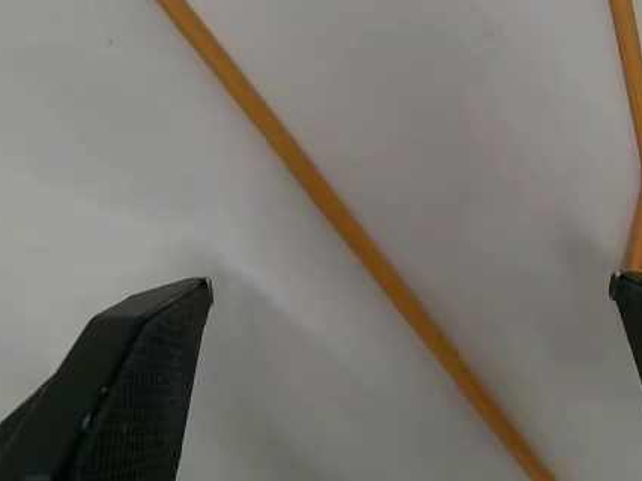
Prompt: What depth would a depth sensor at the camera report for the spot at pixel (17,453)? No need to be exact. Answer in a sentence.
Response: The distance from the camera to the spot at pixel (17,453) is 6 centimetres.

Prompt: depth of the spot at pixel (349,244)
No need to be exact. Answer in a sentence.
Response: The range from the camera to the spot at pixel (349,244) is 12 centimetres.

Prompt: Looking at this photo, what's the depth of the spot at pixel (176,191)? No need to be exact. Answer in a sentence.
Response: The spot at pixel (176,191) lies at roughly 11 centimetres from the camera.

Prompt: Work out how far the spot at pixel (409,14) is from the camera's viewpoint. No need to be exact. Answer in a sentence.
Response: The distance between the lens and the spot at pixel (409,14) is 12 centimetres.

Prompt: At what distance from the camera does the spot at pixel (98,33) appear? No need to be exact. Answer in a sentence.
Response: Judging by eye, the spot at pixel (98,33) is 11 centimetres from the camera.

